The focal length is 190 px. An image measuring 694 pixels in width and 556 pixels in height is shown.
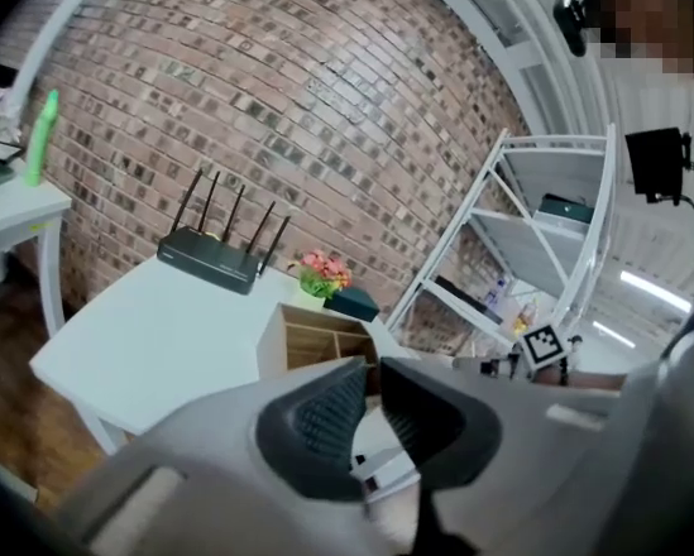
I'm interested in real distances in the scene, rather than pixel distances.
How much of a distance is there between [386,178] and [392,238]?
0.25 m

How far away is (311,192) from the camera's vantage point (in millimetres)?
624

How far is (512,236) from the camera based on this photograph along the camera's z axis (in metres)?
0.71

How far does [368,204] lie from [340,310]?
415 mm

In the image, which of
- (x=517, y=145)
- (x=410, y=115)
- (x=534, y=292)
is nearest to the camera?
(x=410, y=115)

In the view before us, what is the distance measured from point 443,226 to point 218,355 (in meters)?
0.97

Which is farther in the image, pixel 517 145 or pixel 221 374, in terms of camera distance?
pixel 517 145

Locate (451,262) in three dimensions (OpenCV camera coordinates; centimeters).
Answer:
(57.4, -8.2, 95.6)

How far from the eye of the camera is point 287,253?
2.262 feet

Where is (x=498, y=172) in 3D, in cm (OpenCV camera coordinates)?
(86.3, -59.8, 80.7)

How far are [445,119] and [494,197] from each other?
0.55m

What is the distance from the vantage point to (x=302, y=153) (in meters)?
0.56

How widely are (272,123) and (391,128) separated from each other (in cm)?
43.1

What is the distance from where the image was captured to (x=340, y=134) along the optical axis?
22.15 inches

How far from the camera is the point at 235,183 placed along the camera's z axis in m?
0.54

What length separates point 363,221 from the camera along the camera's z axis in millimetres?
724

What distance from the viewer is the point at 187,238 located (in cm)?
41.6

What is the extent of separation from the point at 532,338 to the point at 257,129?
0.85 metres

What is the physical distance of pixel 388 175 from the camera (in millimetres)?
672

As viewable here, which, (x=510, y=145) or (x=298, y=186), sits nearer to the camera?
(x=298, y=186)

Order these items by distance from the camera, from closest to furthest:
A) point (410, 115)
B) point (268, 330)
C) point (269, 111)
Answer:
point (268, 330), point (269, 111), point (410, 115)

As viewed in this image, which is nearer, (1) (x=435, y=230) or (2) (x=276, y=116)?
(2) (x=276, y=116)

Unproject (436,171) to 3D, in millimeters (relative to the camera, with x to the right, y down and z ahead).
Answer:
(394, -472, 716)
